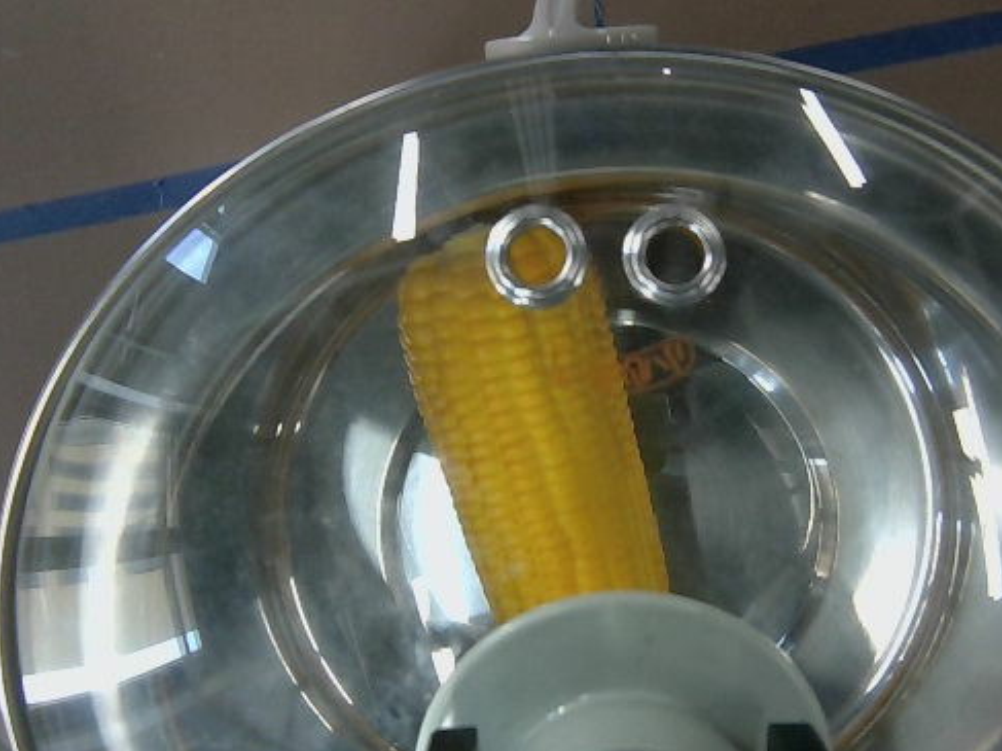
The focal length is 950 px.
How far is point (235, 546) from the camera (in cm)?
22.8
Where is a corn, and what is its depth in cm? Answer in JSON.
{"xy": [519, 385], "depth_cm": 21.6}
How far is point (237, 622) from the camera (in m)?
0.228
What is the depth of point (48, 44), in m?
0.291
